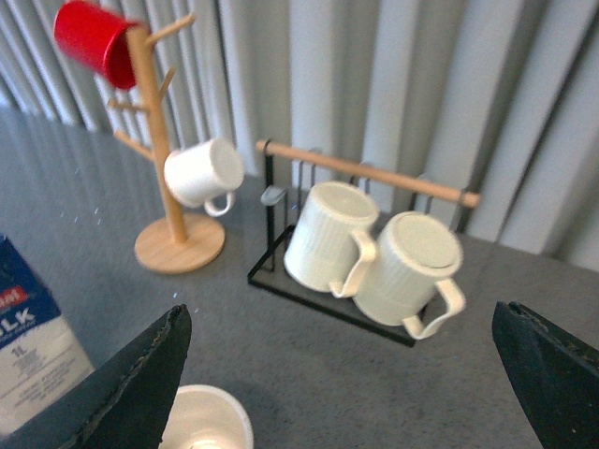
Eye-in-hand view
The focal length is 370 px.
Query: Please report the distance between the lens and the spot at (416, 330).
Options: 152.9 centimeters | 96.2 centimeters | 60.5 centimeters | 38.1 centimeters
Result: 38.1 centimeters
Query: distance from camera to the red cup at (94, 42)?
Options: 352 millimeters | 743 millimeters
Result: 352 millimeters
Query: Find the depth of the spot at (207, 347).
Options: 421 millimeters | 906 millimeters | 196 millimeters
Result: 421 millimeters
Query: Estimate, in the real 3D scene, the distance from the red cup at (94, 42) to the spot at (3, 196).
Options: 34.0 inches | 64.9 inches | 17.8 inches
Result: 17.8 inches
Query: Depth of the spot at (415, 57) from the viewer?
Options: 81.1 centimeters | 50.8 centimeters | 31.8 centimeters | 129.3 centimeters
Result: 50.8 centimeters
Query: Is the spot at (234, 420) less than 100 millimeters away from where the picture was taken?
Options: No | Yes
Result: No
